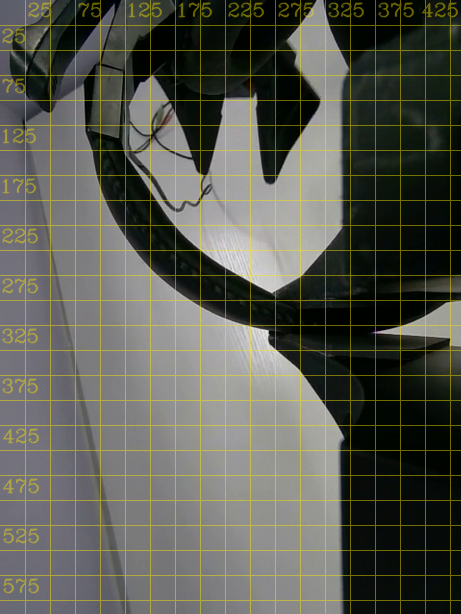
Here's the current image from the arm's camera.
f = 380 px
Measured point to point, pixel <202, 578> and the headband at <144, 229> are 58.5 centimeters apart.
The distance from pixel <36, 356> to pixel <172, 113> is 49.9 centimeters.
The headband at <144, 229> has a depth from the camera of 12.1 centimeters.
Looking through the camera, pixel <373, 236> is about 3.5 centimeters away.
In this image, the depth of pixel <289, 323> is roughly 12.2 centimeters.
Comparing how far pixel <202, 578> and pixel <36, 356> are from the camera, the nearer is pixel <202, 578>.
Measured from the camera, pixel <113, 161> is 12.0 centimeters away.
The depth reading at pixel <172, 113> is 70.1 centimeters.
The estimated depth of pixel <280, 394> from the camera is 54.5 centimeters.
